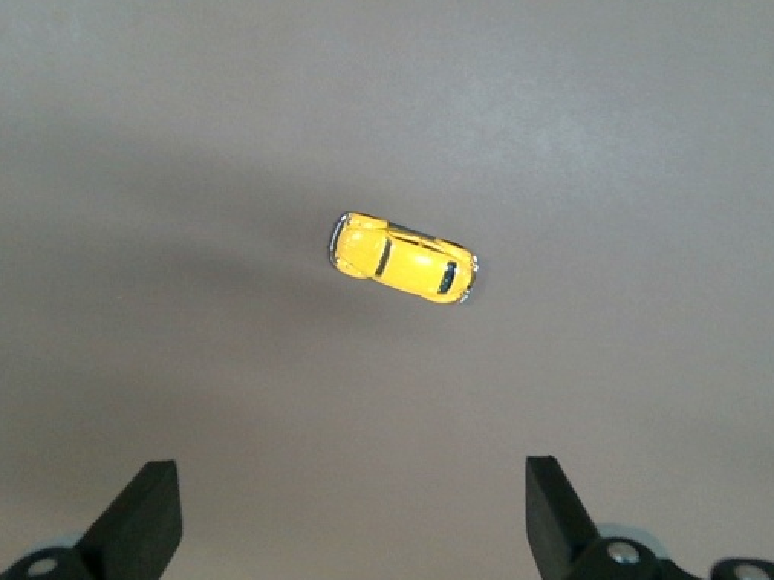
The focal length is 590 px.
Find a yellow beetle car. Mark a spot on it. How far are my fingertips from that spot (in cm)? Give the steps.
Where the fingertips would meet: at (354, 465), depth ≈ 16.4 cm
Yellow beetle car: at (398, 256), depth ≈ 42.7 cm
Forward = object depth − fingertip depth = 42.7 − 16.4 = 26.3 cm
Right of the fingertips ≈ 1.4 cm
Down from the fingertips ≈ -5.5 cm
Straight-line distance = √(forward² + right² + down²) = √(26.3² + 1.4² + (-5.5)²) = 26.9 cm
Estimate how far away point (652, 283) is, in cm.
46.0
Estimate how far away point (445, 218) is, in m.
0.457
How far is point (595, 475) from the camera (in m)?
0.487
